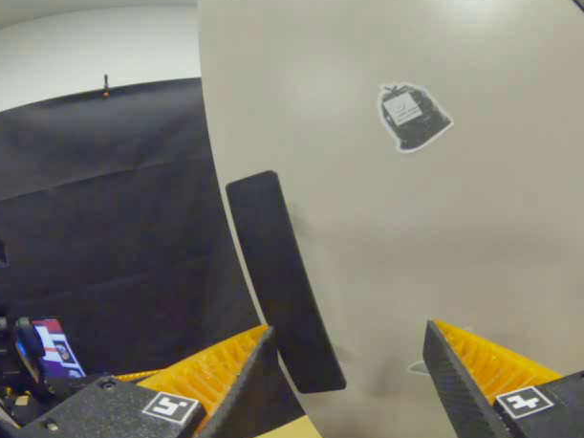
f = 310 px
Query: Camera-wise, the spot at pixel <473, 412> or the spot at pixel <148, 277>, which is closer?
Result: Pretty sure it's the spot at pixel <473, 412>.
Query: Camera-wise, the spot at pixel <167, 351> or the spot at pixel <244, 394>, which is closer?
Result: Pretty sure it's the spot at pixel <244, 394>.
Query: What distance is the spot at pixel <102, 108> from the camera at? No need to be exact.
Result: I'd say 61 centimeters.
Query: Where along the depth axis is the spot at pixel <164, 115>, counting from the camera? No need to be exact.
Result: Looks like 70 centimeters.
Query: How far does the spot at pixel <229, 286> lie from the point of view of this shot? No need to be exact.
Result: The camera is 67 centimeters from the spot at pixel <229, 286>.
